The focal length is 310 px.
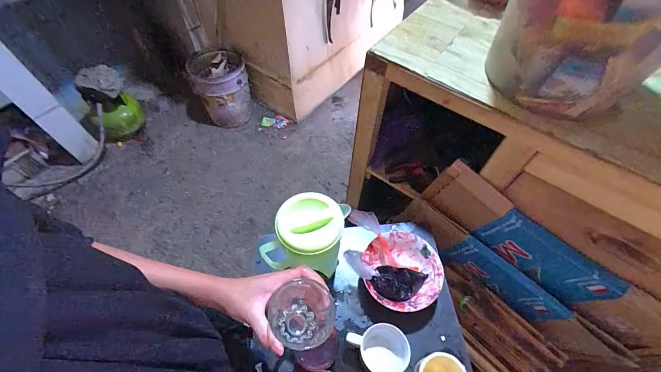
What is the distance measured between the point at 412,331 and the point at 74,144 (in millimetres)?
1742

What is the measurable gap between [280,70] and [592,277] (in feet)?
4.773

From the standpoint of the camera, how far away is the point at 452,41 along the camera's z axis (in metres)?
0.578

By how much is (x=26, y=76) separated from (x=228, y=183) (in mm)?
912

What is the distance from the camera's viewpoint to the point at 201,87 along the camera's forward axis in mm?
1538

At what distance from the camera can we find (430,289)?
0.585 m

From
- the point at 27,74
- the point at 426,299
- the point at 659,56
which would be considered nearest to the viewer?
the point at 659,56

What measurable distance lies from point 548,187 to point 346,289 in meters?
0.410

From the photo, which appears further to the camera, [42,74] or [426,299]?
[42,74]

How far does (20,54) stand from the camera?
4.428 ft

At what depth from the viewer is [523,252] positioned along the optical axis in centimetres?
63.5

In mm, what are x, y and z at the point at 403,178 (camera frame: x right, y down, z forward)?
(190, -21, 805)

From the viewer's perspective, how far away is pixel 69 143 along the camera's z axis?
1.487m

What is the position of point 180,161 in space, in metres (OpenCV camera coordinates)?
(-0.765, -0.124, 1.581)

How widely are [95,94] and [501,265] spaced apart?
178.5 centimetres

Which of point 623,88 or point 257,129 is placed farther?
point 257,129

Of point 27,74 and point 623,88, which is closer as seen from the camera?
point 623,88

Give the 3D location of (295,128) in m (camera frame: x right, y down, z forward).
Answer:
(-0.197, -0.329, 1.759)

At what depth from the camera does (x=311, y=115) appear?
1792 millimetres

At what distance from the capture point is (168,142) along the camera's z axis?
161.3 centimetres

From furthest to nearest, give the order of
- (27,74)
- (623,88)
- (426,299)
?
(27,74) → (426,299) → (623,88)

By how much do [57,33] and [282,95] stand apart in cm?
101.2

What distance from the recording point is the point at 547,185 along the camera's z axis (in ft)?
1.720
